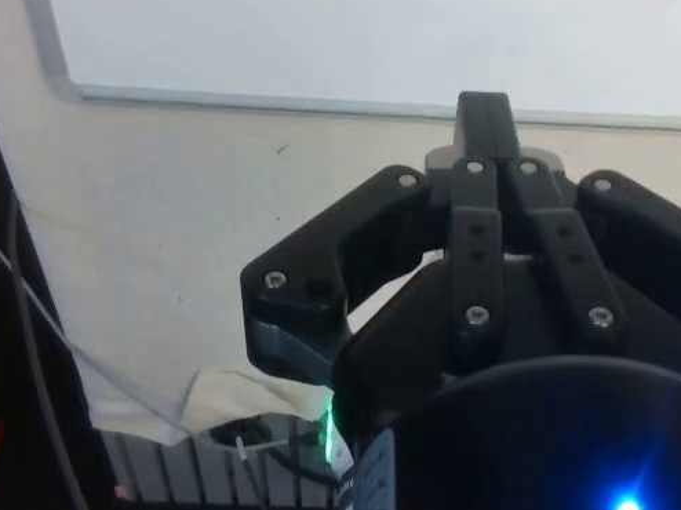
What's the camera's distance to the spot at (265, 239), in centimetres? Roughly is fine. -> 74
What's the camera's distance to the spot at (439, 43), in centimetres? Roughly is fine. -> 58
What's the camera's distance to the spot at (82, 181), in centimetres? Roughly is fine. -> 71
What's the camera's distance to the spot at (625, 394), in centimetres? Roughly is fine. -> 11
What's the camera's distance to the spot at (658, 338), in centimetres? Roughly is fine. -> 14
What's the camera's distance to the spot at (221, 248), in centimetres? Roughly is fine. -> 75
